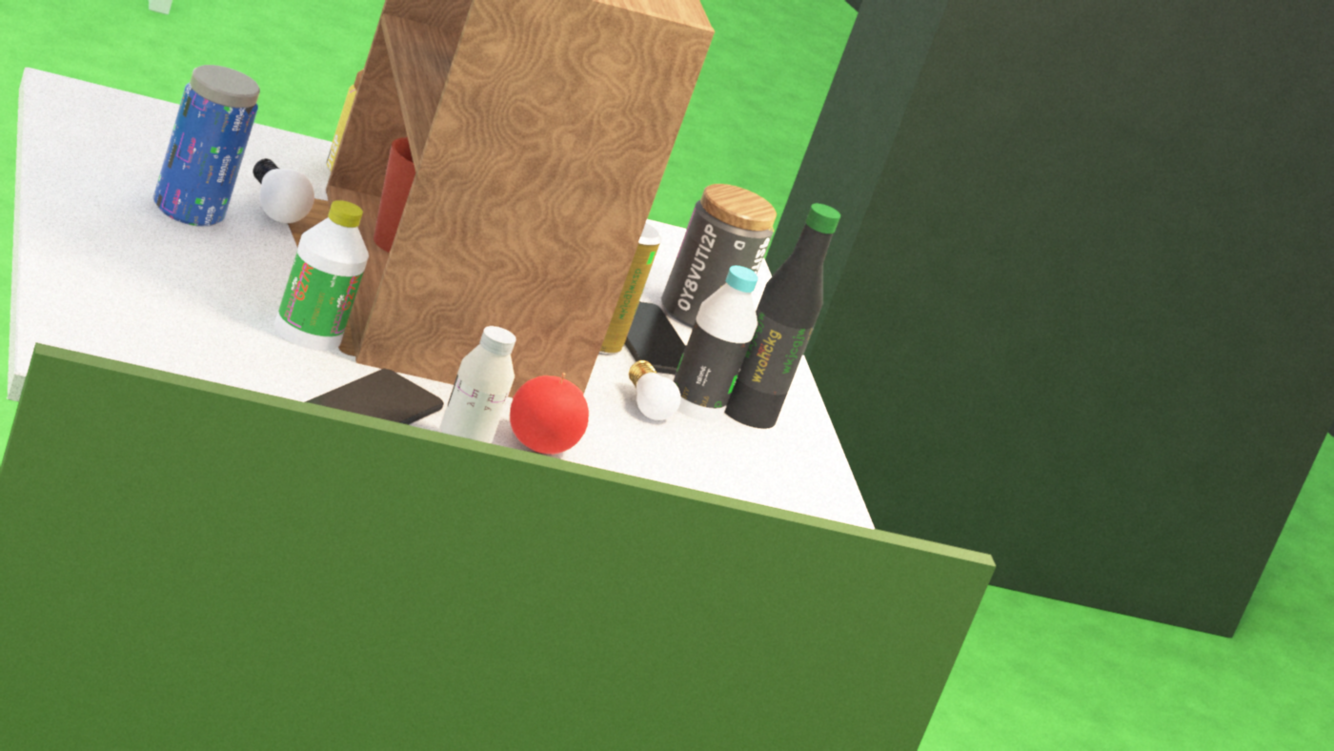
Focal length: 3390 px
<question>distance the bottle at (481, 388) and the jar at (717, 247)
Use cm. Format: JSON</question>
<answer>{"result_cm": 50}</answer>
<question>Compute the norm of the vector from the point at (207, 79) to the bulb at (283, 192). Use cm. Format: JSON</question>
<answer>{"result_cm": 15}</answer>
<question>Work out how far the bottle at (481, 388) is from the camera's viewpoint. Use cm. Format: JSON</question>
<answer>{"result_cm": 307}</answer>
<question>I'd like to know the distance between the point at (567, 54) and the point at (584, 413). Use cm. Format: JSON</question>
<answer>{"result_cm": 33}</answer>
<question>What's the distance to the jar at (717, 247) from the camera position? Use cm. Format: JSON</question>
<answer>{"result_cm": 350}</answer>
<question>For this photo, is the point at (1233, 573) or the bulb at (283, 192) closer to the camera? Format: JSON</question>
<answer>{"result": "bulb at (283, 192)"}</answer>
